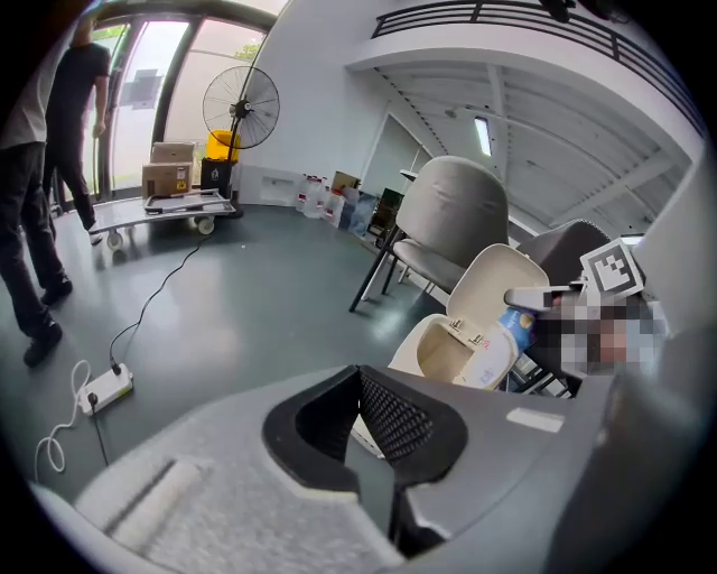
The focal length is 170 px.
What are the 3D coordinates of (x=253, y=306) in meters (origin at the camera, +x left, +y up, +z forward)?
(0.487, -0.106, 0.723)

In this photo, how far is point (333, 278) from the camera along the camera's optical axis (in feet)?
3.805

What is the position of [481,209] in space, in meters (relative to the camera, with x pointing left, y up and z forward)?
(-0.317, 0.192, 0.356)

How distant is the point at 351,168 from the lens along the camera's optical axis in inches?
110.47

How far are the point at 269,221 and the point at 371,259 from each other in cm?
117.6

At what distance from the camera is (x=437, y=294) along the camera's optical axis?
5.620 ft

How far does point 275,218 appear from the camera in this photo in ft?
5.898

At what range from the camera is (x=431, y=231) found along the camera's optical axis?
0.478m

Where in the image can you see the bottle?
(497, 348)

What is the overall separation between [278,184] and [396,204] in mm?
2603

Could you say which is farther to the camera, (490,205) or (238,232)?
(238,232)

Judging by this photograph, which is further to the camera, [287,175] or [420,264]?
[287,175]

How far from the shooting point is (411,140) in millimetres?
3394

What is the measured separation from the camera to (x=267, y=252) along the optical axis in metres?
1.141

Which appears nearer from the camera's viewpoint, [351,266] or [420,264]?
[420,264]

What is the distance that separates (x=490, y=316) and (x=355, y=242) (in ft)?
5.751

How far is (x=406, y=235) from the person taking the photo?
0.903 meters

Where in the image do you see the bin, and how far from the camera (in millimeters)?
(438, 343), 440 millimeters

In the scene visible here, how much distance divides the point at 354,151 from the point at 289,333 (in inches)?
128.41
